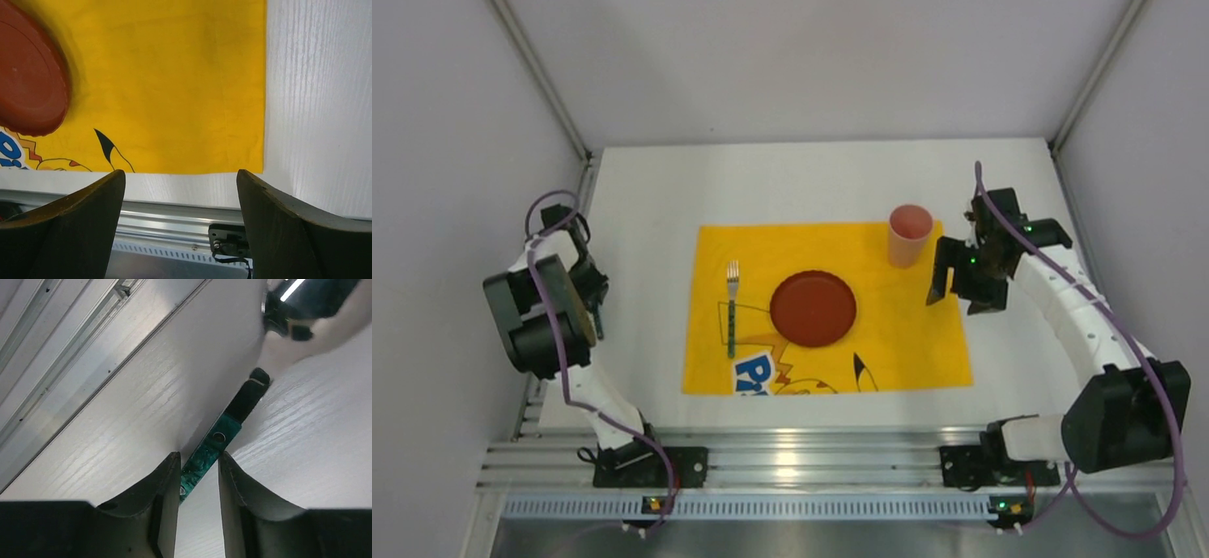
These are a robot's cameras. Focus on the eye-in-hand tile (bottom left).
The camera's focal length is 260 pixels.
Along the viewing direction, how far away is the green-handled knife at x=211, y=451? In centimetres, please. Tell me briefly.
Somewhere near 13.6 centimeters.
So how far away from us is pixel x=188, y=436 in this picture? In centimetres, please. Answer in a sentence.
The depth is 14.4 centimeters.
What distance separates pixel x=33, y=538 from the camera? In centimetres, please. Tell me briefly.
Close to 3.2 centimeters.
Depth of pixel x=55, y=375 from the viewer? In centimetres, please. Answer in a sentence.
The depth is 14.6 centimeters.
